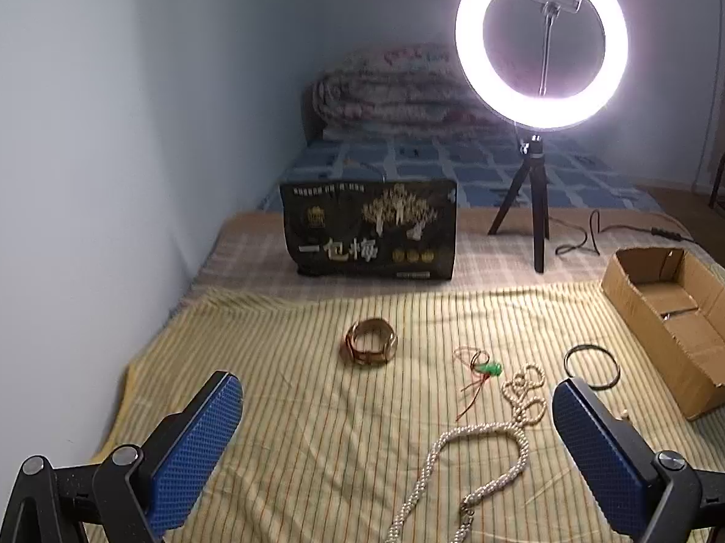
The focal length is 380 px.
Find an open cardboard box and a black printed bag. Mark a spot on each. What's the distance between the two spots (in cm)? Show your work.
Open cardboard box: pixel (688, 325), depth ≈ 41.0 cm
Black printed bag: pixel (370, 236), depth ≈ 51.3 cm
Gap across the image ≈ 46.7 cm
Depth gap = 51.3 - 41.0 = 10.3 cm
Straight-line distance = √(gap across the image² + depth gap²) = √(46.7² + 10.3²) = 47.8 cm
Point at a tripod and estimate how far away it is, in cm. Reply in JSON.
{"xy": [539, 191], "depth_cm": 53.1}
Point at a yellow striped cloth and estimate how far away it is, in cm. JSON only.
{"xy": [283, 471], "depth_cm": 29.5}
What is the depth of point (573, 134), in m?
1.701
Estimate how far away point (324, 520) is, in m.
0.259
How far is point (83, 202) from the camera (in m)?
0.300
